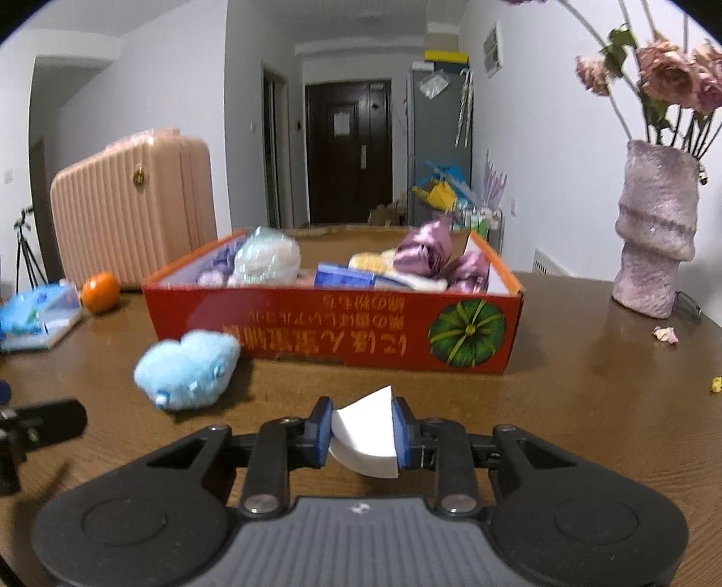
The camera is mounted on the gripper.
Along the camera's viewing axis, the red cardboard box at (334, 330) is 25.4 cm out.
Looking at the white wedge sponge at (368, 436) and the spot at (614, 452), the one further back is the spot at (614, 452).
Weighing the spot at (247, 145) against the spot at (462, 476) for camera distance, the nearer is the spot at (462, 476).
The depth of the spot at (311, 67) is 356.1 cm.
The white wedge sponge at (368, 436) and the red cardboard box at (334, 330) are 13.6 cm apart.
